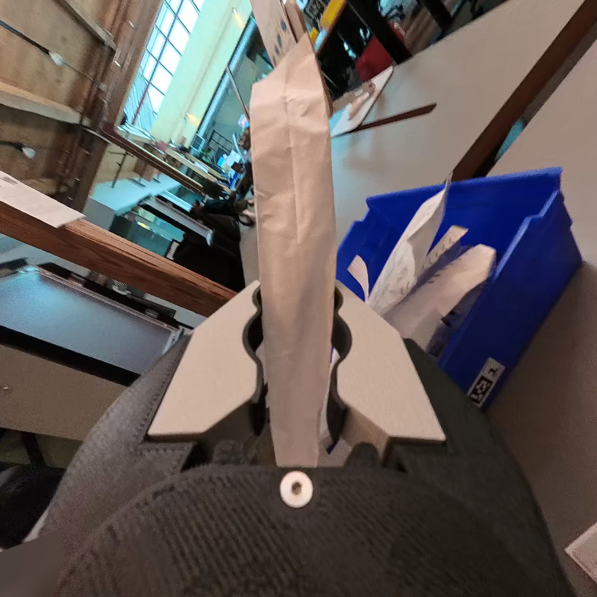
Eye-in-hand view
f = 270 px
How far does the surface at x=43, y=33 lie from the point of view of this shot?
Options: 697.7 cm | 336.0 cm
336.0 cm
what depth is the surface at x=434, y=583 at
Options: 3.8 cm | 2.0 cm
3.8 cm
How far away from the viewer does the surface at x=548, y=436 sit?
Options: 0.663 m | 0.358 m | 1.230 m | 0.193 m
0.193 m
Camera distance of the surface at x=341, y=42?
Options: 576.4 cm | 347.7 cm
347.7 cm
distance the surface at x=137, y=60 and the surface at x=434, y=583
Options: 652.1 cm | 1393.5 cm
652.1 cm
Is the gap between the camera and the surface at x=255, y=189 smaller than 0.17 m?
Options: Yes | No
Yes
